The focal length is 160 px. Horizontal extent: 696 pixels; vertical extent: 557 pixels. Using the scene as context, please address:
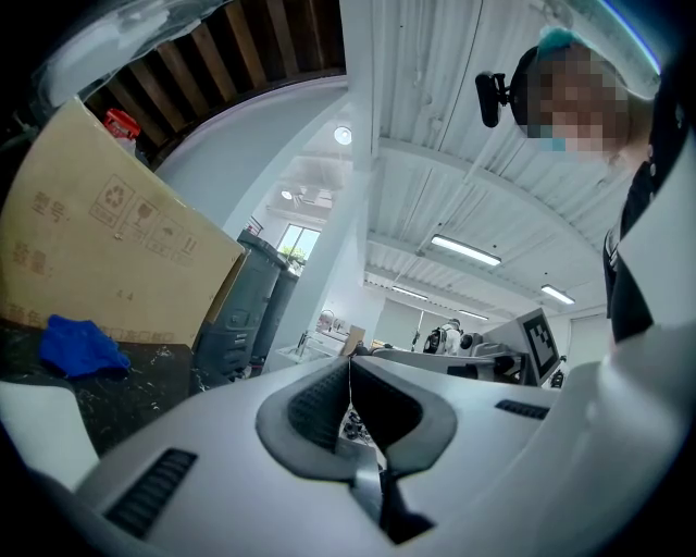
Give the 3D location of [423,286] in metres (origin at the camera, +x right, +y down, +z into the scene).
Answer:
(1.900, 0.222, 3.895)

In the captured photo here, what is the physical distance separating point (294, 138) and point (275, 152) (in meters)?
0.14

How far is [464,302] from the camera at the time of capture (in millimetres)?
3640

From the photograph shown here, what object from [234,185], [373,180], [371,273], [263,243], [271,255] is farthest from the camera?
[371,273]

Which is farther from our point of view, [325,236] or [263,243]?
[325,236]

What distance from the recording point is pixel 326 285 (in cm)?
133.6

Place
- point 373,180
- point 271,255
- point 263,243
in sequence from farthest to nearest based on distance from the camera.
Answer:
point 373,180, point 271,255, point 263,243

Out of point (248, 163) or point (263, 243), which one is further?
point (263, 243)

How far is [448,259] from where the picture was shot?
2852mm

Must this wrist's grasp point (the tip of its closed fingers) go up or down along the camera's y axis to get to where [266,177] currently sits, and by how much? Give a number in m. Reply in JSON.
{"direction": "up", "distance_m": 0.504}

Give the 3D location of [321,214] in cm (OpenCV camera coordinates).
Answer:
(-99.6, -237.9, 591.6)

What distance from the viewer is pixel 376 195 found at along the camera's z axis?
217.5 cm

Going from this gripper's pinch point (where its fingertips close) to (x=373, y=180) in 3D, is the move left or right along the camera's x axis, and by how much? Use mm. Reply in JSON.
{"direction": "right", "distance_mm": 293}

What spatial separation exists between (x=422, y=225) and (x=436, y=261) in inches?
31.87

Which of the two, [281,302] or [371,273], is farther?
[371,273]

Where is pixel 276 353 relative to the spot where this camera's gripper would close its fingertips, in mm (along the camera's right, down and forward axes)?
(-359, 319, 623)

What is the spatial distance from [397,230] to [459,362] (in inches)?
117.40

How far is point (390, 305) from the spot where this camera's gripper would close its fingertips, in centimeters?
453.6

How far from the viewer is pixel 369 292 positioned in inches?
183.20

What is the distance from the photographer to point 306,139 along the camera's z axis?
2.459ft

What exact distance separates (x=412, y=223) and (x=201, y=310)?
2772 millimetres

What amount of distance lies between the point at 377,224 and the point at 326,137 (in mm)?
3202

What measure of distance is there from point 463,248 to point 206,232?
260.9 cm

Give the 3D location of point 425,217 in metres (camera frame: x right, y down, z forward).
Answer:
(1.176, -0.919, 2.259)

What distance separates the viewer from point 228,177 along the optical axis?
1.984 ft

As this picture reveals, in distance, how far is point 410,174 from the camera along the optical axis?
5.597 feet

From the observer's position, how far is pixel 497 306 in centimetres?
344.8
